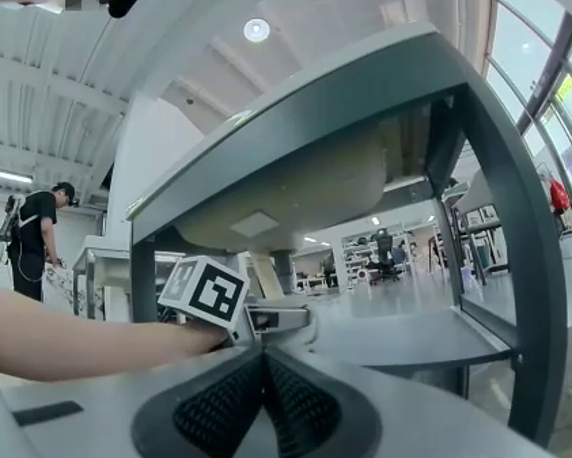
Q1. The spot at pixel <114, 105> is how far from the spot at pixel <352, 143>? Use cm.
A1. 295.5cm.

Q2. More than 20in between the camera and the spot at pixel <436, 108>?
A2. No.

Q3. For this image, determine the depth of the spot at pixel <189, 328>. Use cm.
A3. 19.5cm.

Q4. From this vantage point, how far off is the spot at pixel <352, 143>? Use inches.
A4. 10.1in.

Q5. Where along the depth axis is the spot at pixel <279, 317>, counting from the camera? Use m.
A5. 0.250m.

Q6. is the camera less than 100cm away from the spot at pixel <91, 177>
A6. No.

